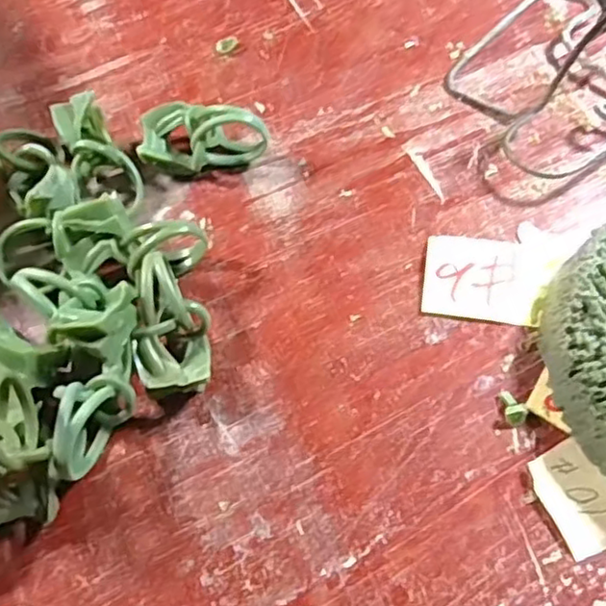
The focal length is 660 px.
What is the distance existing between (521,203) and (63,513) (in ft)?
0.605

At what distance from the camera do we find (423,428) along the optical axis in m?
0.204

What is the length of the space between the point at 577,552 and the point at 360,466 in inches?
2.53

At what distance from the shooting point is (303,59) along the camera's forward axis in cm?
27.6

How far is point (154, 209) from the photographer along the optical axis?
0.244 metres

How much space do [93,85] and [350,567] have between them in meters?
0.211

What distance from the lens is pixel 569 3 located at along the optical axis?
28.5 centimetres

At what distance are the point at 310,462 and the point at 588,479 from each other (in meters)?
0.082

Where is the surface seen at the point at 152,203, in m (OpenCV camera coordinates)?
(-0.056, -0.037, 0.245)

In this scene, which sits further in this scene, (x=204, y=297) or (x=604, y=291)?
(x=204, y=297)

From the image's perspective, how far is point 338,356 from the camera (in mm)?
216

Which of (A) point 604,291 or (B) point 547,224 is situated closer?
(A) point 604,291

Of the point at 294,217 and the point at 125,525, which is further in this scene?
the point at 294,217

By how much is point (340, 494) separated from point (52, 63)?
0.700 feet

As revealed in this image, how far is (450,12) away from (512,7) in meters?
0.026

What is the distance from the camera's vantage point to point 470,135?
0.255 metres

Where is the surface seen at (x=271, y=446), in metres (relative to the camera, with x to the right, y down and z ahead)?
(-0.010, 0.044, 0.203)

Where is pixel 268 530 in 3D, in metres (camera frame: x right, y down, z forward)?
(-0.010, 0.066, 0.192)

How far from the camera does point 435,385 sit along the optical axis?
21.0cm

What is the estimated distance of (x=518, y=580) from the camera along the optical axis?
0.604 feet

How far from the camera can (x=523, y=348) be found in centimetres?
21.5
